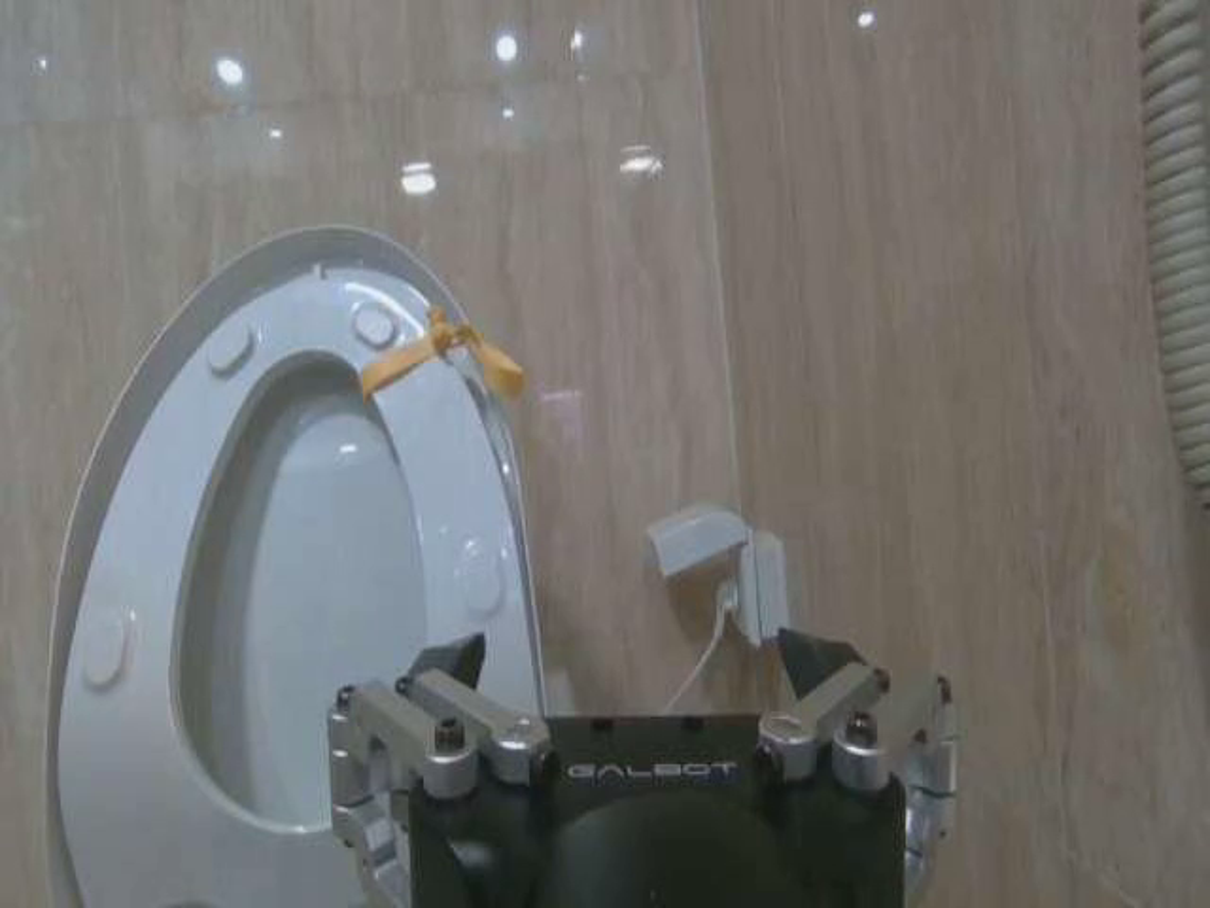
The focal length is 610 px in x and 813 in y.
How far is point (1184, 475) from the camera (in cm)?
29.7
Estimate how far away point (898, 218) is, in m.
0.514
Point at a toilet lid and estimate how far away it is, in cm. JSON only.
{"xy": [284, 530], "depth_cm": 55.7}
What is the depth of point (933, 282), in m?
0.476
